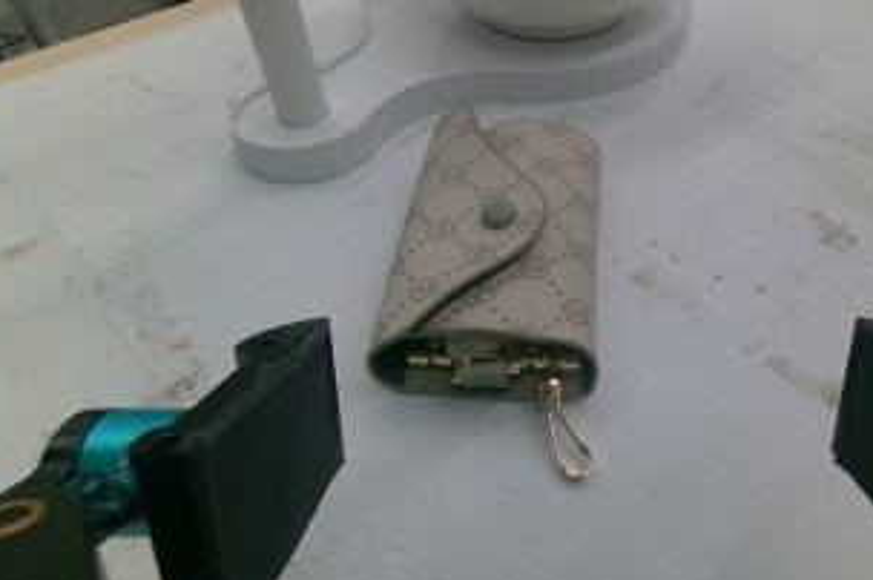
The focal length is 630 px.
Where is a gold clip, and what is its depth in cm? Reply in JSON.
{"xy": [575, 469], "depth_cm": 16.4}
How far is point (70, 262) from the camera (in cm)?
21.4
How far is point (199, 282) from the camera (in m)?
0.208
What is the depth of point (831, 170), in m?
0.248
